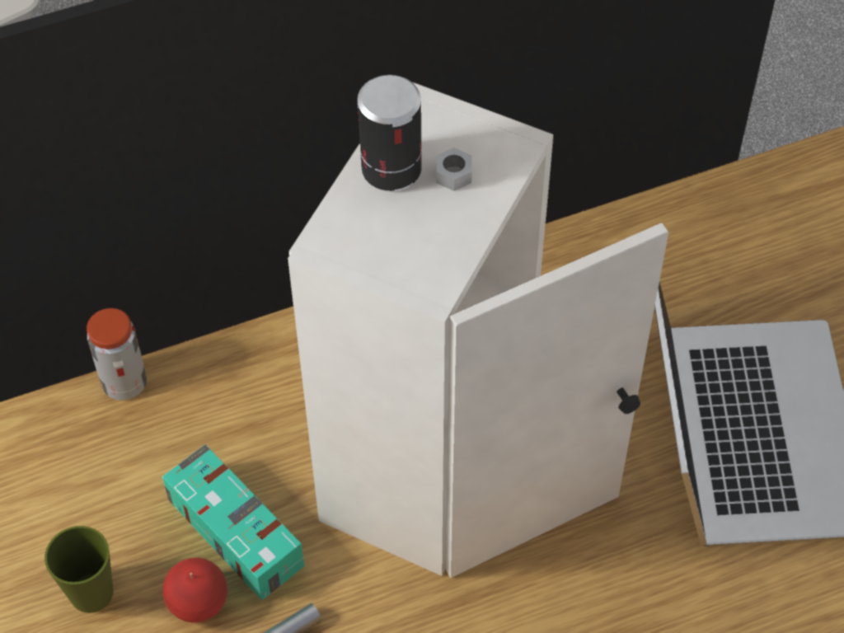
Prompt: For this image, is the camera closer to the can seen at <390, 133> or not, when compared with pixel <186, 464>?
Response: yes

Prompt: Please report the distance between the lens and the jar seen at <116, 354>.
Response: It's about 7.8 feet away.

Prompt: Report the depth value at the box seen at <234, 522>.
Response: The camera is 7.5 feet from the box seen at <234, 522>.

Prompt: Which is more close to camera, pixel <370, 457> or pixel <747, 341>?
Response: The closer one is pixel <370, 457>.

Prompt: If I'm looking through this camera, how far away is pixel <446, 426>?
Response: It's about 6.6 feet away.

